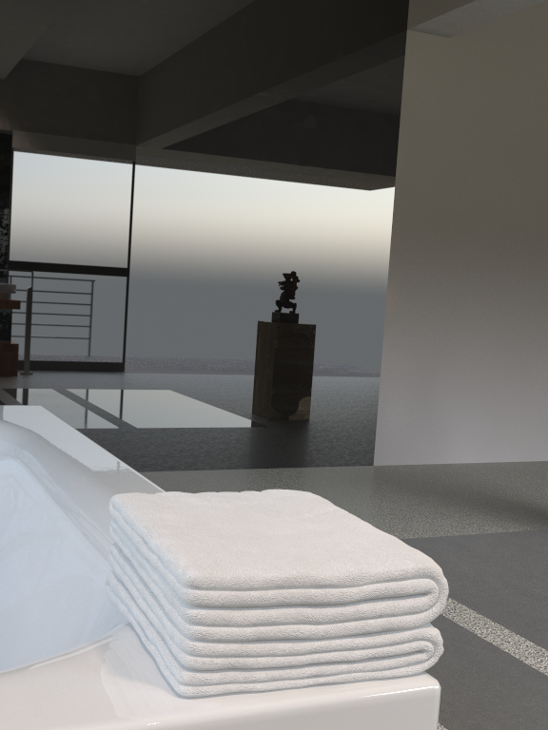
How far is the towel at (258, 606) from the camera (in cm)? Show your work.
Edges: (110, 597), (448, 586)
Actual span ≈ 40.4 cm
Span in the image = √((448 - 110)² + (597 - 586)²) = 338 px
Focal length ≈ 840 px
Distance = focal length × actual span / span in the image = 840 × 40.4 / 338 = 100.4 cm
